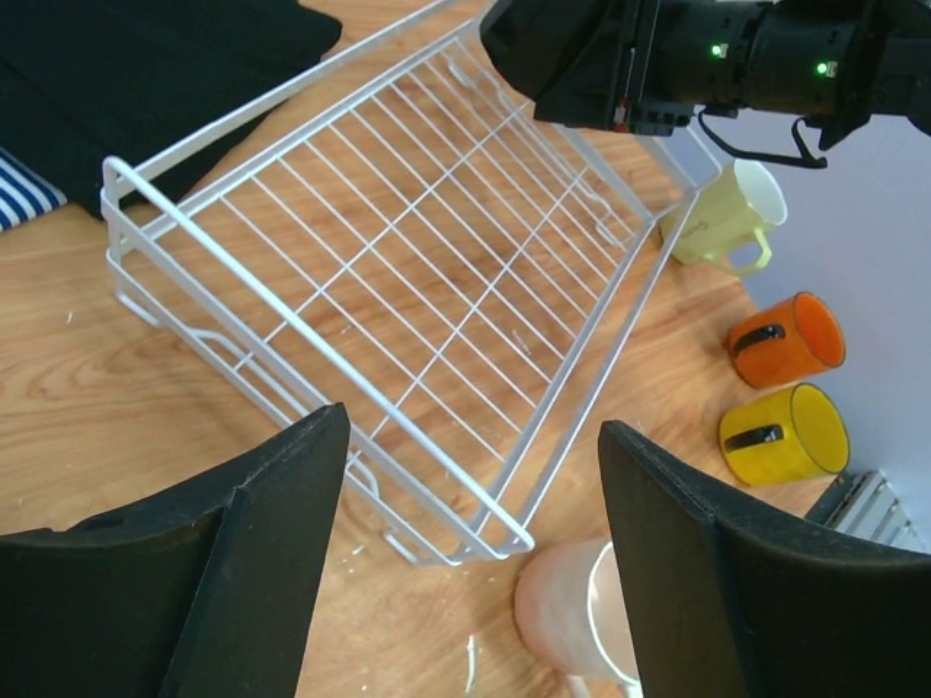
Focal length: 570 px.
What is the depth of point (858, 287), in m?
0.678
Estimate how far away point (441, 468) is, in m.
0.411
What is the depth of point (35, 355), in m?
0.309
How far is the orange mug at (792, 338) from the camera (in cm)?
60.1
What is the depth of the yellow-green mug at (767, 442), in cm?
55.1
